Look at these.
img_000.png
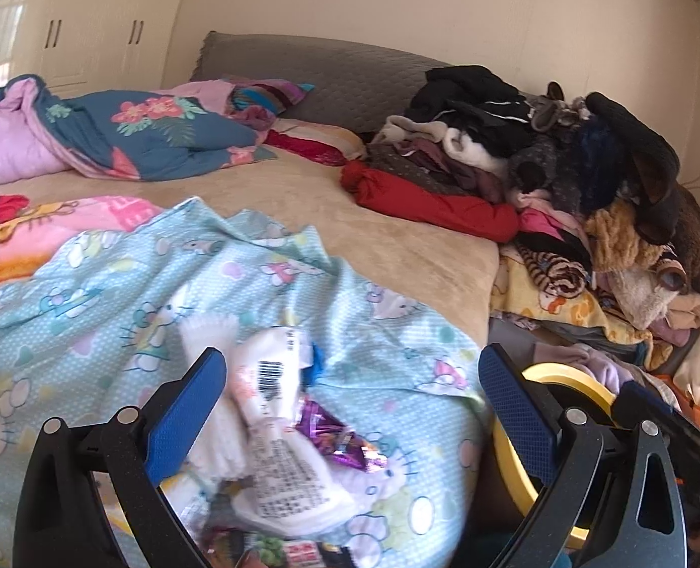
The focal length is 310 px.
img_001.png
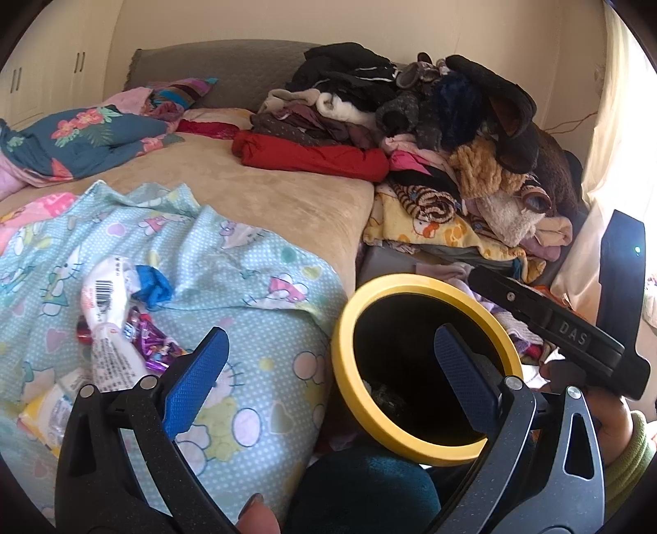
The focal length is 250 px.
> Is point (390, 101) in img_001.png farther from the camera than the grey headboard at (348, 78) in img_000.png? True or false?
False
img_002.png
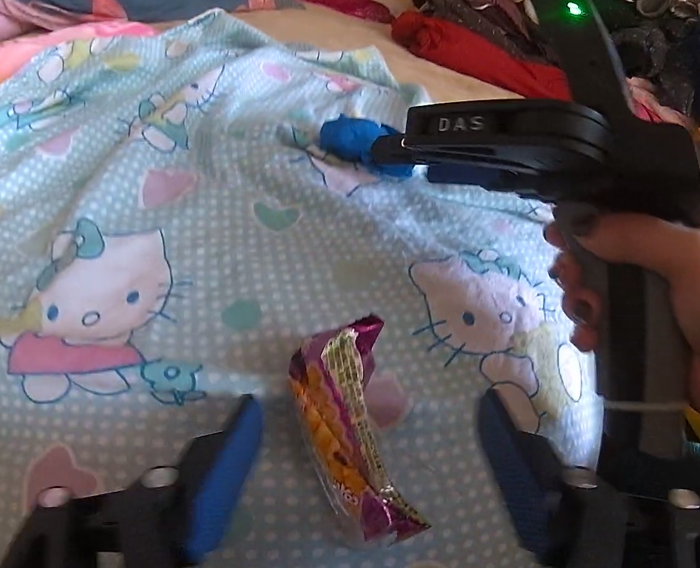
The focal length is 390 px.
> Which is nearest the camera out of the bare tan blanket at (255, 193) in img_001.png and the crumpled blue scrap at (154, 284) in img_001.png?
The crumpled blue scrap
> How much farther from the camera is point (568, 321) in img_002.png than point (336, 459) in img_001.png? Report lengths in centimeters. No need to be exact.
4cm
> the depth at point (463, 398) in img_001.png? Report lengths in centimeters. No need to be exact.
Approximately 8cm
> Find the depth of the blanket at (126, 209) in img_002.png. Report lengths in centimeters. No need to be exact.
Approximately 17cm
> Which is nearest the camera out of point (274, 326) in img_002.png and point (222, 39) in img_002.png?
Point (274, 326) in img_002.png
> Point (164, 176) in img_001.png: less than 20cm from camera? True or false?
False
